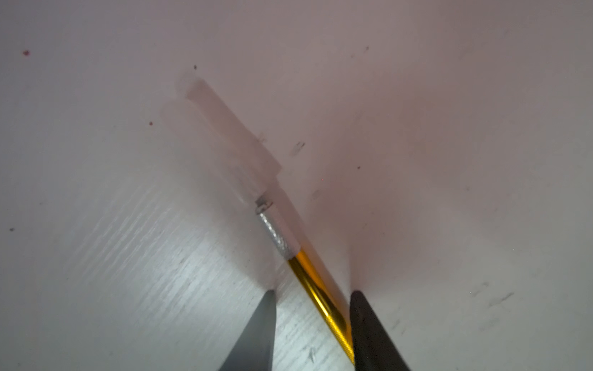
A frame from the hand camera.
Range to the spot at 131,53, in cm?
8.3 cm
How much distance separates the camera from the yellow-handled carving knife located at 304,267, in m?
0.099 m
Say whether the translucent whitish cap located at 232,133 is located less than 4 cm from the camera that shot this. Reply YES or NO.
NO
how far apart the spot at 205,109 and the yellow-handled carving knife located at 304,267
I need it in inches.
2.7 in
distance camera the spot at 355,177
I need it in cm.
9.0 cm
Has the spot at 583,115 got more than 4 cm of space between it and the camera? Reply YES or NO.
YES
